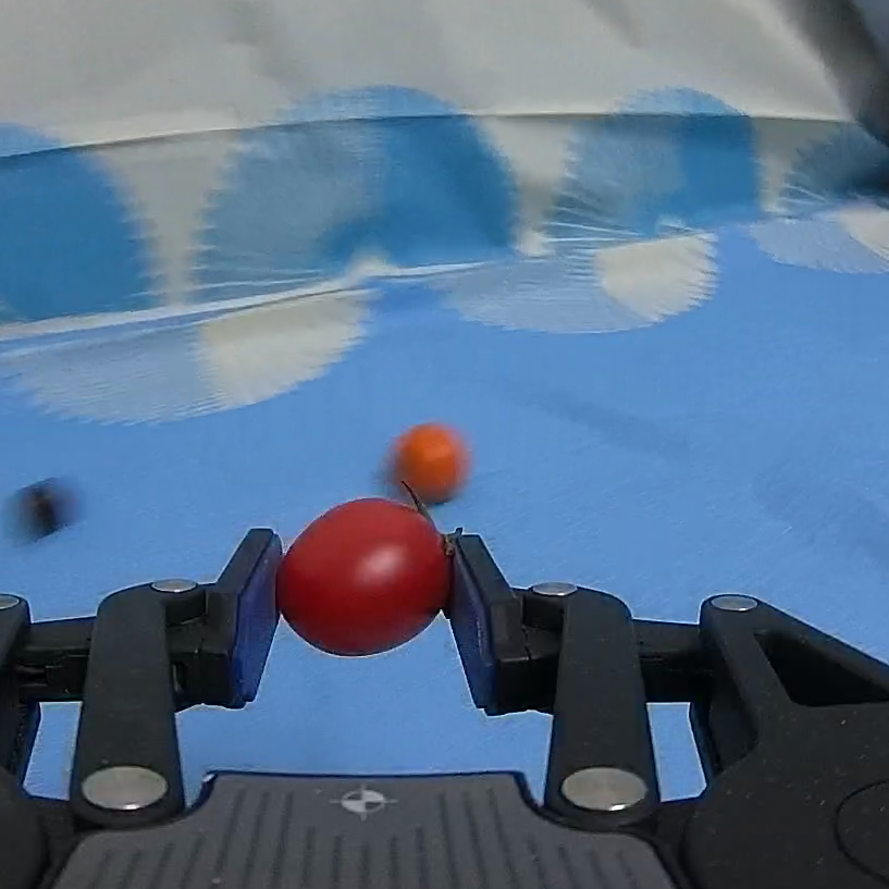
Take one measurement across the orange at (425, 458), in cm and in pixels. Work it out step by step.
Real size: about 4.0 cm
Edge pixels: (399, 436), (462, 488)
Size in the image = sqrt((462 - 399)^2 + (488 - 436)^2) = 82 px
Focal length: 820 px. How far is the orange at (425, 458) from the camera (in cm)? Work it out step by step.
Distance from the camera = focal length * real size / size in the image = 820 * 4.0 / 82 = 40.0 cm
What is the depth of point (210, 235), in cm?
59.5
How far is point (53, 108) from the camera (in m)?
0.54
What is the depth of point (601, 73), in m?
0.66
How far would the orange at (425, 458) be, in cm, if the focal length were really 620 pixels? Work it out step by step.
Distance from the camera = focal length * real size / size in the image = 620 * 4.0 / 82 = 30.2 cm
